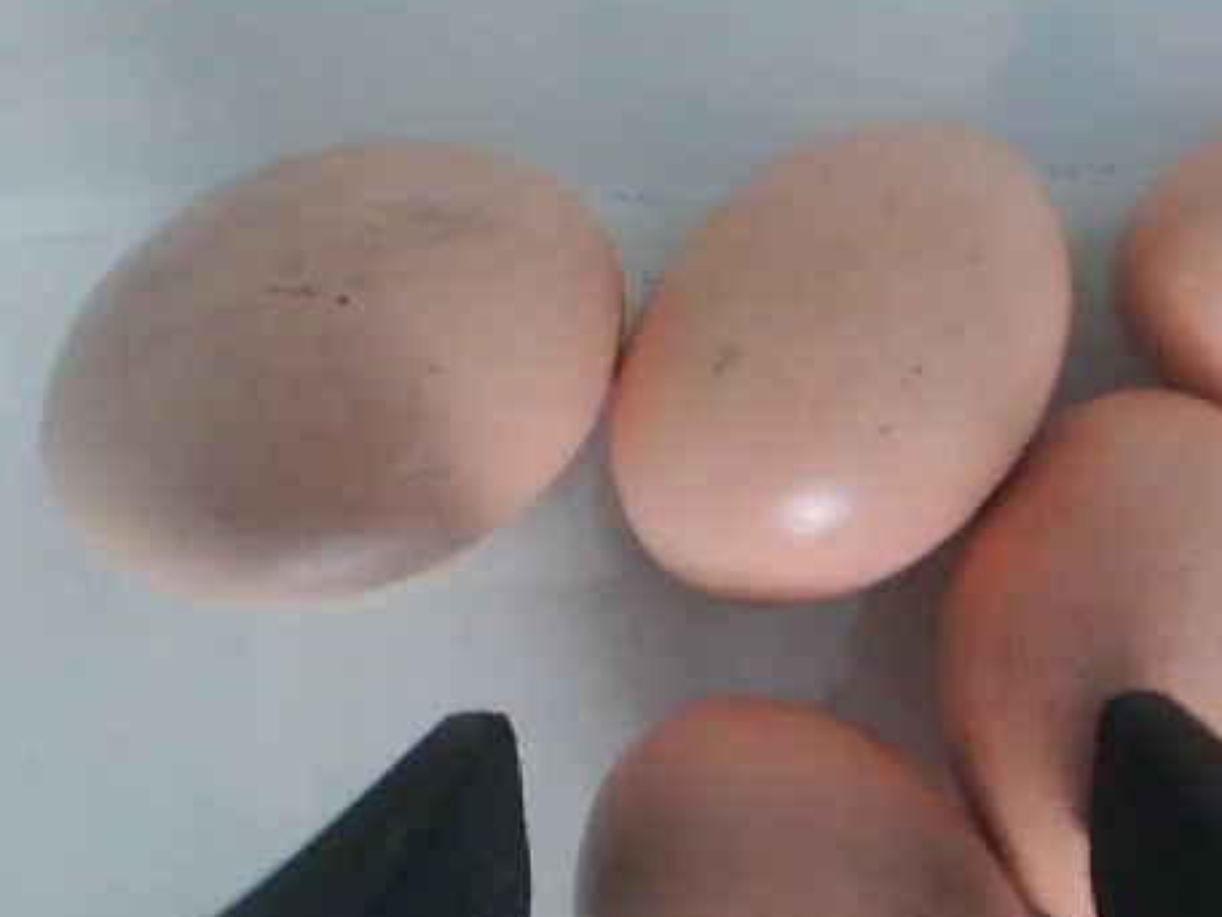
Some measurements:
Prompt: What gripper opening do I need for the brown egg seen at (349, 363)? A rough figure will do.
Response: 5 centimetres

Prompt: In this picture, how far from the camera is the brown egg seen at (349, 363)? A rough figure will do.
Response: 12 centimetres

